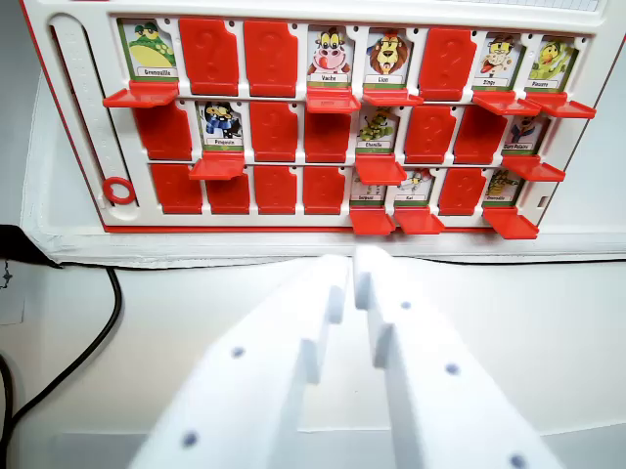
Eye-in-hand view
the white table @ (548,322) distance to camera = 26 centimeters.
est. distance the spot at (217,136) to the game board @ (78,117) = 8 centimeters.
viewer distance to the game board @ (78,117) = 19 centimeters.
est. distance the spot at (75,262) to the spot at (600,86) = 35 centimeters.
